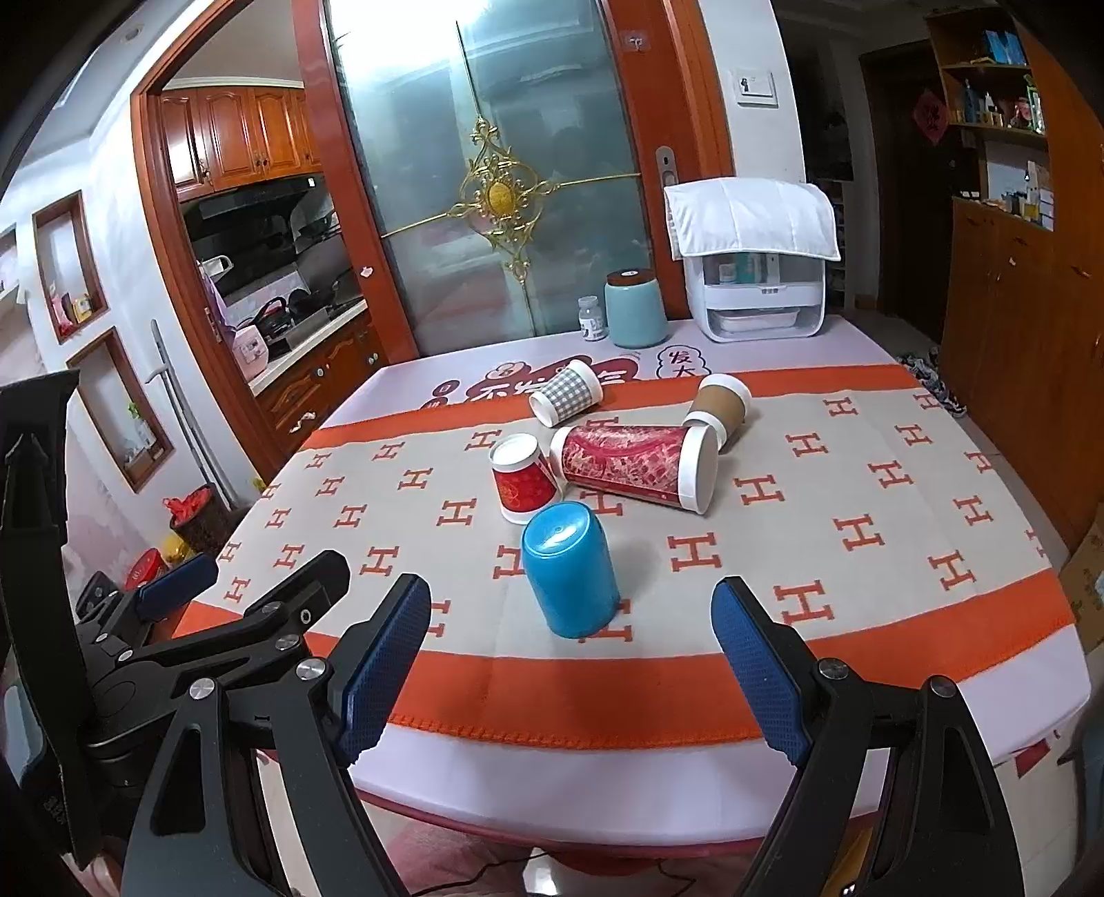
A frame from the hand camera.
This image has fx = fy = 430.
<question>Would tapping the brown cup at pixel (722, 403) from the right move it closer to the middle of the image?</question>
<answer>yes</answer>
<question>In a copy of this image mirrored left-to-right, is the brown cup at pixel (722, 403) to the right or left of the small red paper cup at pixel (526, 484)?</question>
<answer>left</answer>
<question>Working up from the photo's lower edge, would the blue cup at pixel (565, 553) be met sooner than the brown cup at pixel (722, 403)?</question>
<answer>yes</answer>
